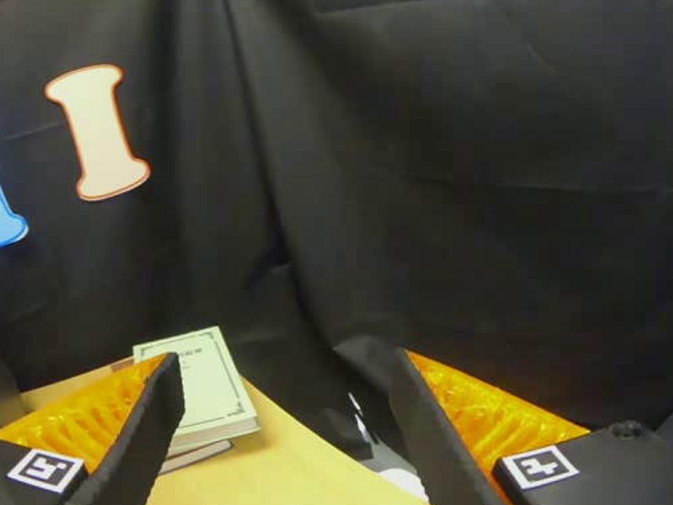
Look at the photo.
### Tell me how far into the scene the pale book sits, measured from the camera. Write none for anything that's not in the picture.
About 613 millimetres

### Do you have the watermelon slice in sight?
No

